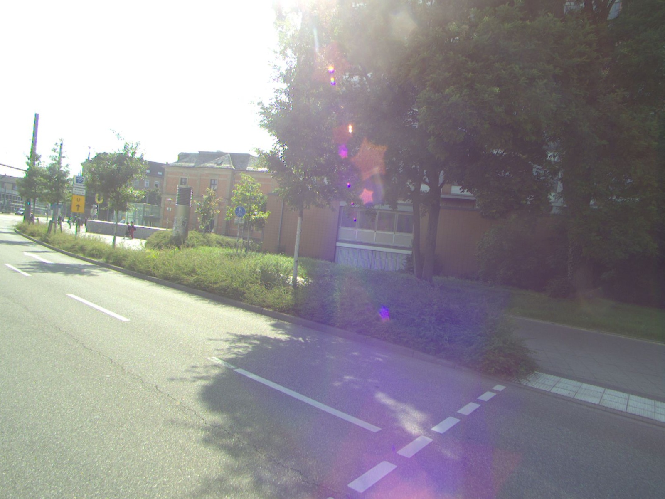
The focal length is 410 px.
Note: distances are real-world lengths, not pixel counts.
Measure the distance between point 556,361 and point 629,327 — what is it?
5.34 meters

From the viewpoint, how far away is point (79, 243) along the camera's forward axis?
64.0 ft

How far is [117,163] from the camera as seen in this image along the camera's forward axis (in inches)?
705

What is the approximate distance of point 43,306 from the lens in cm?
755

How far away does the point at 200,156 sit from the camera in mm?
67910

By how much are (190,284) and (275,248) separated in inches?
824

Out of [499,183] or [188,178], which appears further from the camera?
[188,178]

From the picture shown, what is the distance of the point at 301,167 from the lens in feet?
33.3

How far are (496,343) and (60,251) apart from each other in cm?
2113

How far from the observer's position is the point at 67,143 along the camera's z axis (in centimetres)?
2687

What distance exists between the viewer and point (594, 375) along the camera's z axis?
652cm

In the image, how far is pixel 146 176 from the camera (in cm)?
1823

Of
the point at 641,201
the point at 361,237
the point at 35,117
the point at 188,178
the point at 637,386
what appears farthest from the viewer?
the point at 188,178

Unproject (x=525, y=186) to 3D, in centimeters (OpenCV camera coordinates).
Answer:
(548, -174, 1137)

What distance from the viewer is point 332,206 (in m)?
9.96

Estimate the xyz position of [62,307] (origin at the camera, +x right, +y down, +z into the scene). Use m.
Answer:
(-4.82, 1.00, 7.68)

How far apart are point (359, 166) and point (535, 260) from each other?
17.1 m

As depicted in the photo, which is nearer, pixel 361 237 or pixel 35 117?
pixel 361 237

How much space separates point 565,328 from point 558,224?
572 inches

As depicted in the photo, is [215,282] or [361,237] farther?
[361,237]

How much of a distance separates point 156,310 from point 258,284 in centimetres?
260

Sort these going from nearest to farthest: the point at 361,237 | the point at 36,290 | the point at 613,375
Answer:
the point at 613,375
the point at 36,290
the point at 361,237

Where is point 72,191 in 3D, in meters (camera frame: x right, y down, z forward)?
(-13.52, -2.92, 22.45)
